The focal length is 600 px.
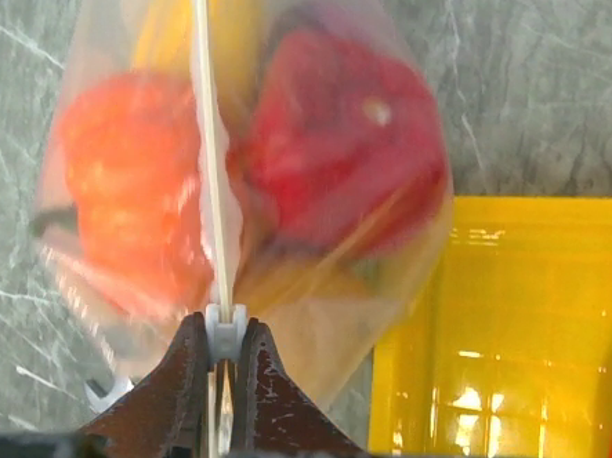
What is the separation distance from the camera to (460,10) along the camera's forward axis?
0.348 m

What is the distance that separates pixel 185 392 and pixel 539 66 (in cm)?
29.6

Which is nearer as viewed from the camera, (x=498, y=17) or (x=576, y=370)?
(x=576, y=370)

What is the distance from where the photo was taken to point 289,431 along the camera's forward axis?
0.259 ft

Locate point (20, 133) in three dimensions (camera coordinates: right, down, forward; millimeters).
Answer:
(-234, -79, 475)

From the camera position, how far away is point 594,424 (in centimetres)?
29.6

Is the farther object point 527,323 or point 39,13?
point 39,13

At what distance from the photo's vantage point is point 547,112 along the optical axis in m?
0.324

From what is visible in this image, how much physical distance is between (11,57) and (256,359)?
0.475m

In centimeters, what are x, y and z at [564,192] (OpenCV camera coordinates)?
(13.2, -1.8, 31.7)

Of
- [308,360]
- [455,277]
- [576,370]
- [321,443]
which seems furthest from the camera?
[455,277]

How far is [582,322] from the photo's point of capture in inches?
11.94

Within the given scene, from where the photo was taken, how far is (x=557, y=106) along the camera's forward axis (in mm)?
323

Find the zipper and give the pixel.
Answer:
(209,135)

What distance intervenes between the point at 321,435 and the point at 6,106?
49.6 cm

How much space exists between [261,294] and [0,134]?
42.3 cm

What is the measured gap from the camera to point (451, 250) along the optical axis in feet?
1.083

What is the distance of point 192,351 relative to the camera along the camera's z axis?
114 millimetres
